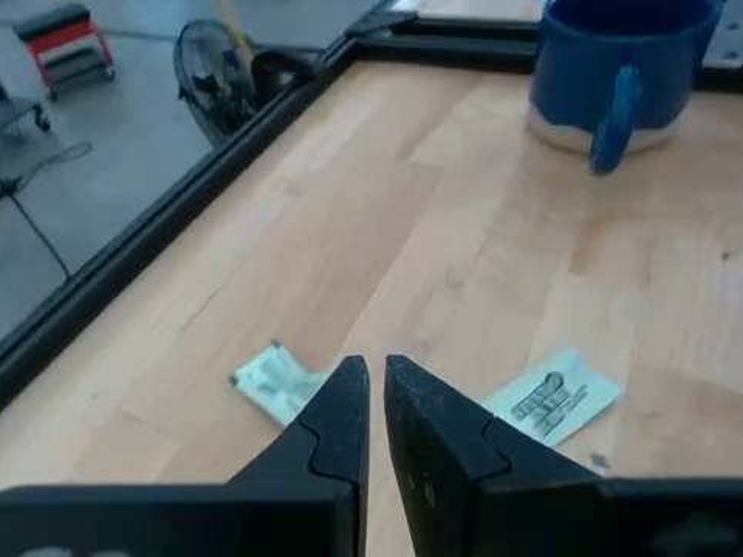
Q1. Give the up/down error between the gripper's forward axis and the blue mug, measured in the wrist camera view. No need to be exact.
A1. Up by 3 in.

Q2. To grab the blue mug, do I steer left or right?
A2. Right.

Q3. Camera distance of the blue mug? No need to be exact.
A3. 12 in.

